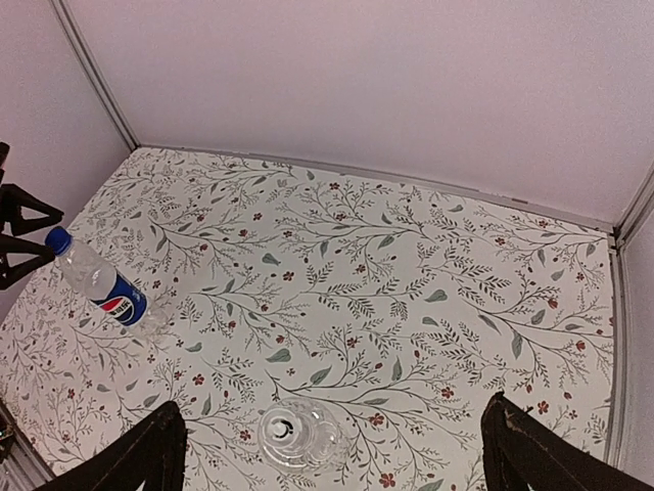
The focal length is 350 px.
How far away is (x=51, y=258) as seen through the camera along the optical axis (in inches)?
11.49

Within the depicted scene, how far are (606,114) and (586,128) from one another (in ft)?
0.133

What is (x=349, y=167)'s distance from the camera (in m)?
0.660

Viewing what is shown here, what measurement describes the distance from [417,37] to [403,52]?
3.3 cm

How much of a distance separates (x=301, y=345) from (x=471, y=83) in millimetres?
433

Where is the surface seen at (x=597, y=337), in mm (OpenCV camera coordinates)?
(374, 130, 373)

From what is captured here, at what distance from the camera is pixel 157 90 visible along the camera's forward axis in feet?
2.210

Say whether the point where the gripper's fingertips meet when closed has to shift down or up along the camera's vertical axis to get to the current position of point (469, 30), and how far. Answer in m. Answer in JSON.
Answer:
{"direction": "up", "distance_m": 0.330}

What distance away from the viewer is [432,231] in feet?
1.726

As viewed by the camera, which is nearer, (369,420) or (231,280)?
(369,420)

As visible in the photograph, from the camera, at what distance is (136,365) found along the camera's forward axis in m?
0.456

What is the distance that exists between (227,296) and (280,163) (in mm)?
301

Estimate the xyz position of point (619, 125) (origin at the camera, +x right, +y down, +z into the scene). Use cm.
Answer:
(42.1, -17.1, 36.1)

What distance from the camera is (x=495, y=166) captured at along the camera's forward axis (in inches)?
20.63

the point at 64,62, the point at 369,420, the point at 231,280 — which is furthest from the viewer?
the point at 64,62

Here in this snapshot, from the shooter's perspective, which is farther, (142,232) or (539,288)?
(142,232)

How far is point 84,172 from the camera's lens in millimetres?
750

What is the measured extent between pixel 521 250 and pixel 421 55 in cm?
32.3

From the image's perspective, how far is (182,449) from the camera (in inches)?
3.53

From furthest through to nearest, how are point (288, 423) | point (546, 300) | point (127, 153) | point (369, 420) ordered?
1. point (127, 153)
2. point (546, 300)
3. point (369, 420)
4. point (288, 423)

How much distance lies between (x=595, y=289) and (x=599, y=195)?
0.555 feet

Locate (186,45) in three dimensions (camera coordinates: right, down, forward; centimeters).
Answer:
(-26.8, -37.4, 54.8)

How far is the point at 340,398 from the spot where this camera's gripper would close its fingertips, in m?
0.332

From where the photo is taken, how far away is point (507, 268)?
46.5 cm

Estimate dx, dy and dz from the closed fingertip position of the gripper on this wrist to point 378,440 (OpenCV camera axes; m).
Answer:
(0.057, 0.175, 0.264)

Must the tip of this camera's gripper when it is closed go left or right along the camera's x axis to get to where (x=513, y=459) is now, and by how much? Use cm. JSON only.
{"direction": "right", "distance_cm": 4.9}

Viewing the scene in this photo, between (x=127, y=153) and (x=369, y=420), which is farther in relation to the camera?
(x=127, y=153)
